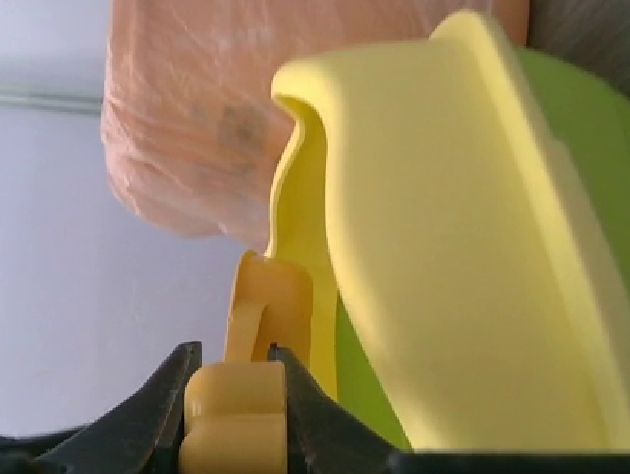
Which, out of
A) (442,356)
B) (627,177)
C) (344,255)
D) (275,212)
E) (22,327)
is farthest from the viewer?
(22,327)

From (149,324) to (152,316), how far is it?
0.013 m

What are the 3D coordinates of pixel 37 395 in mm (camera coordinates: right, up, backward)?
(-417, -237, -849)

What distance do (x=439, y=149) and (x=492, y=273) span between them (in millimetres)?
53

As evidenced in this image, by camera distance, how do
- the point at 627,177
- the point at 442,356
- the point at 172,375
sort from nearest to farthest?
the point at 172,375 < the point at 442,356 < the point at 627,177

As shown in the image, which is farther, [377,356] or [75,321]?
[75,321]

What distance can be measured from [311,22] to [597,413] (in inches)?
9.85

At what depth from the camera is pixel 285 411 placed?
0.328 ft

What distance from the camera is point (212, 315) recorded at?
3.077 feet

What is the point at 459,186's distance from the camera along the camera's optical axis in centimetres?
20.4

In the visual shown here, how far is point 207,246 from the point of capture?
3.176 feet

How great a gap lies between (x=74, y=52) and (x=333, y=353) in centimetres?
67.2

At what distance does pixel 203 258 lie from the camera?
961 mm

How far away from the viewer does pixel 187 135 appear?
14.18 inches

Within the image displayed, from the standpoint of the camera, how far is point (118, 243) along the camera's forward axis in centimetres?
94.0

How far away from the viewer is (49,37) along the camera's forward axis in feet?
2.752

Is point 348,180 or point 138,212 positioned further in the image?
point 138,212

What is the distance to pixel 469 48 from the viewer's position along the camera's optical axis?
25.5 cm

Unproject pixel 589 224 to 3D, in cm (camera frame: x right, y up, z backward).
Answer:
(7.8, 0.3, -18.3)

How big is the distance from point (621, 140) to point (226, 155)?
0.215 m

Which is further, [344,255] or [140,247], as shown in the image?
[140,247]

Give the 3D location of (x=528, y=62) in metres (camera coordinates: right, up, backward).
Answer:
(0.080, 0.066, -0.245)

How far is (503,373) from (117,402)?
81.6 centimetres
